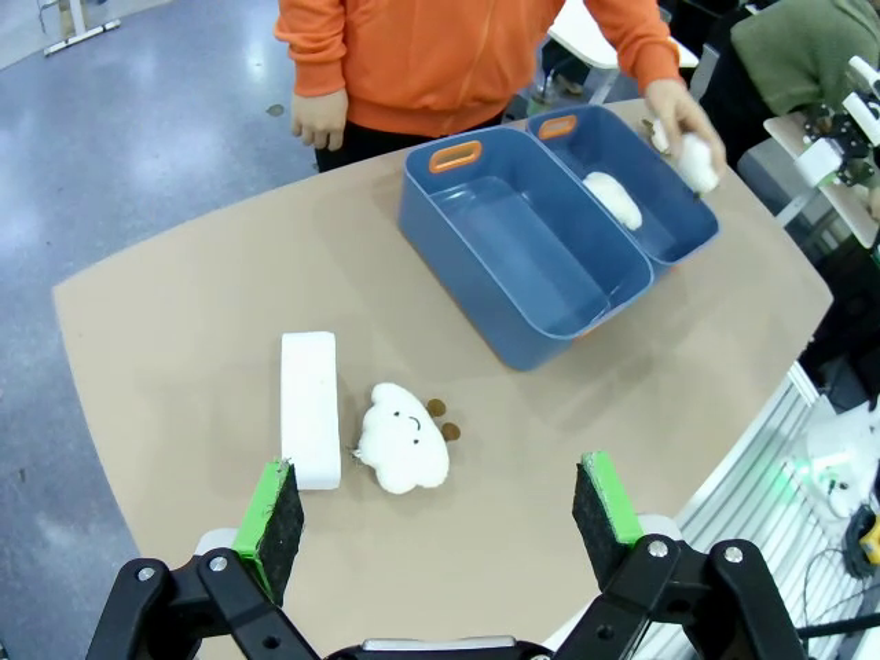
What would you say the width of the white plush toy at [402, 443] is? ~3.7 inches
